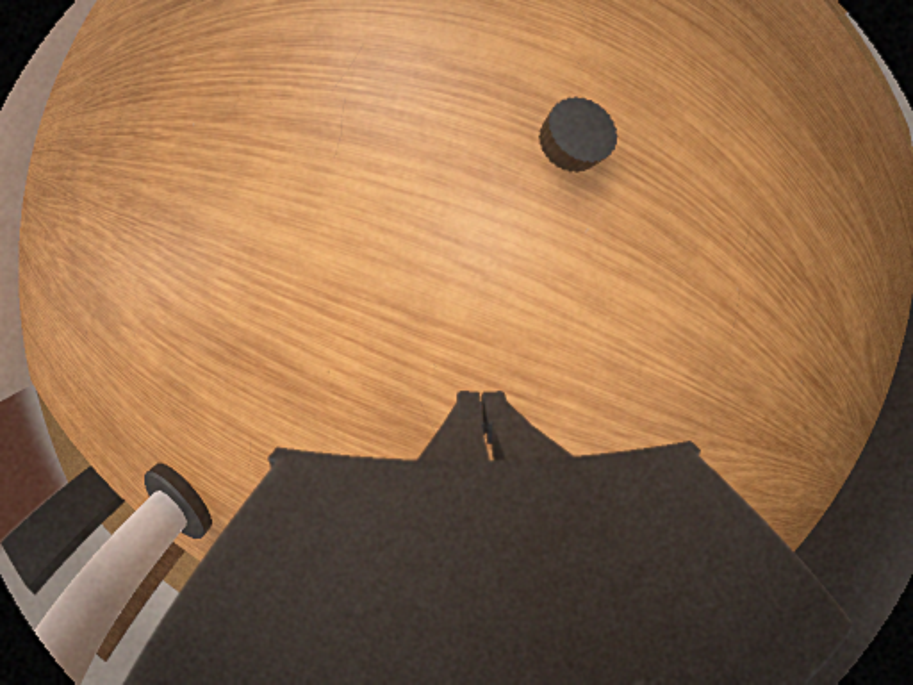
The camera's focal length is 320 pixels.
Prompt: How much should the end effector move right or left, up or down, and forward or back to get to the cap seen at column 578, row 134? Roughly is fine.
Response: right by 5 cm, then up by 11 cm, then forward by 2 cm

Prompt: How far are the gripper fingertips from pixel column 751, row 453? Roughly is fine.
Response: 27 cm

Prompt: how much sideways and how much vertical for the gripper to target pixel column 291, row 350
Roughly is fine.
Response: left by 11 cm, then up by 1 cm

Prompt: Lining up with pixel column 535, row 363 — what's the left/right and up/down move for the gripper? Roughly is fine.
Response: right by 3 cm, then up by 0 cm

